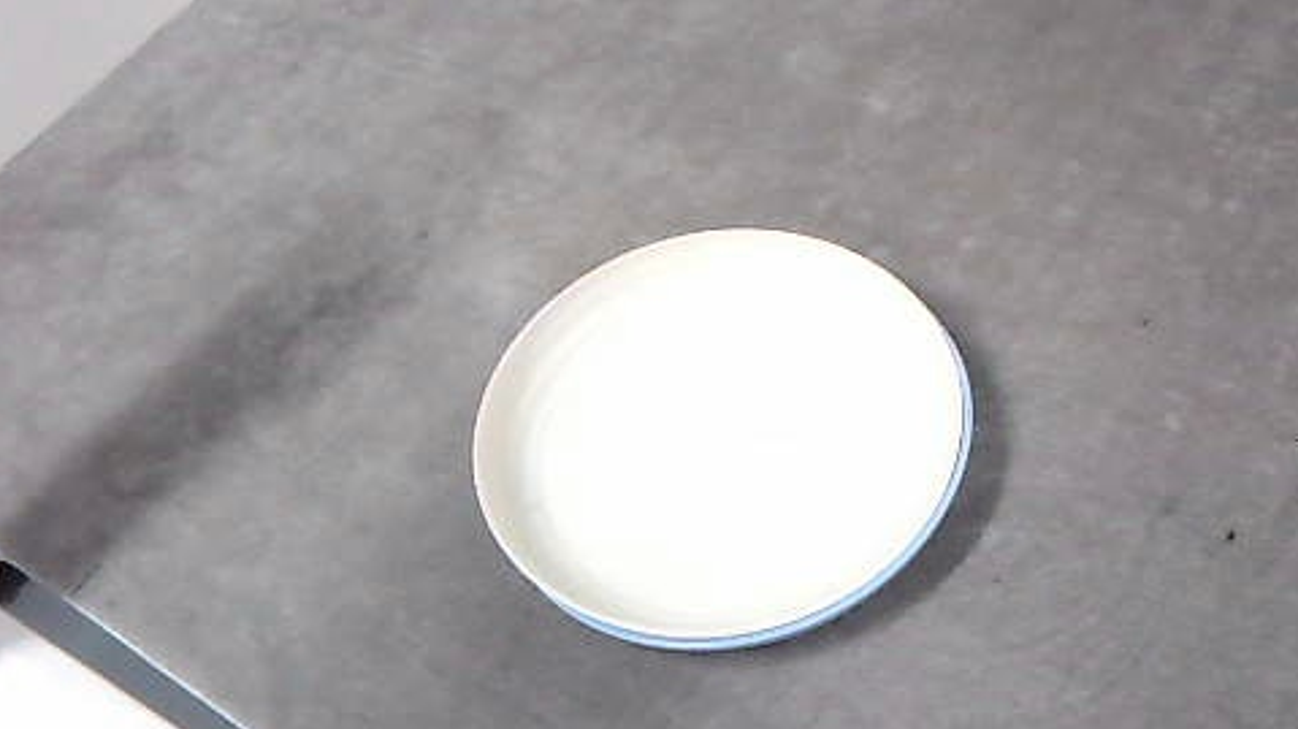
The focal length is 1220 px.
how wide the white plate is, in m? Roughly is fine.
Approx. 0.20 metres.
How far does the camera sit from the white plate, in m? Roughly is fine.
Approx. 0.52 metres.
